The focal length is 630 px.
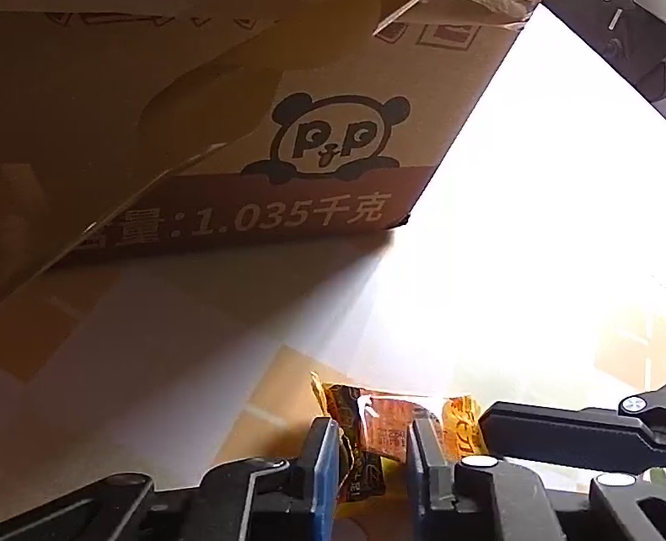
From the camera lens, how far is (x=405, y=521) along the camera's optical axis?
0.505 feet

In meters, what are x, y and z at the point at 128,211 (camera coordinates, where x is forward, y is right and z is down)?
(0.159, -0.054, -0.016)

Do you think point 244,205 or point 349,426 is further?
point 244,205

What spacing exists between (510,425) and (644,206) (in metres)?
0.209

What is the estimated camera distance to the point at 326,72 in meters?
0.151

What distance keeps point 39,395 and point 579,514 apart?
127 millimetres

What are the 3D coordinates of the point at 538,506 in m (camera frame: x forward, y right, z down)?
(0.084, 0.030, 0.035)

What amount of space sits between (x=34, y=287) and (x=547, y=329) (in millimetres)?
175

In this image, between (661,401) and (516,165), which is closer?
(661,401)

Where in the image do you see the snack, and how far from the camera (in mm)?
(383, 441), 149 mm

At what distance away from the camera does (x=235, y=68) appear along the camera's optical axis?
0.116 m

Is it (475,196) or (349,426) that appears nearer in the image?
(349,426)

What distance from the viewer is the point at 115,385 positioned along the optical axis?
6.09 inches

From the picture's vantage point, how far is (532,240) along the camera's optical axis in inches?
10.13

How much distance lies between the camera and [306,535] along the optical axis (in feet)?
0.328

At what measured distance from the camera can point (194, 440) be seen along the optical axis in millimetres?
152

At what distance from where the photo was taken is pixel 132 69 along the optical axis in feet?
0.356

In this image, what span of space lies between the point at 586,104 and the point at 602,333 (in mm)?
216
